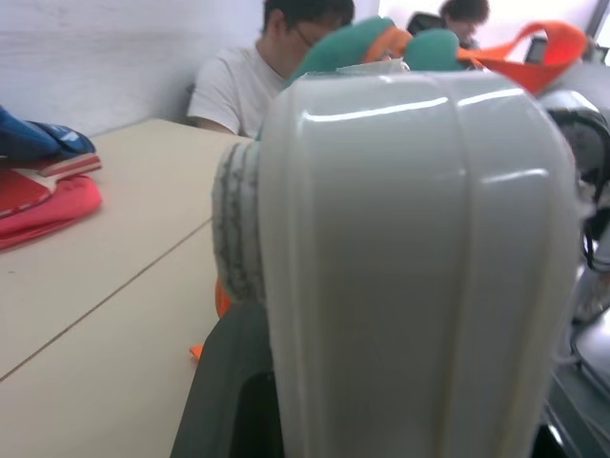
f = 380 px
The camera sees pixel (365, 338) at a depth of 5.2 centimeters.
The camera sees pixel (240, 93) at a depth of 86.7 centimeters.
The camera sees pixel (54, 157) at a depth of 45.0 centimeters.
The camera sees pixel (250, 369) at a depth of 6.0 centimeters.
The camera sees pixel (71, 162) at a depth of 45.6 centimeters.
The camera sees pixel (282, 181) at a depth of 4.9 centimeters.
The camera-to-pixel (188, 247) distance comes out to 38.8 centimeters.
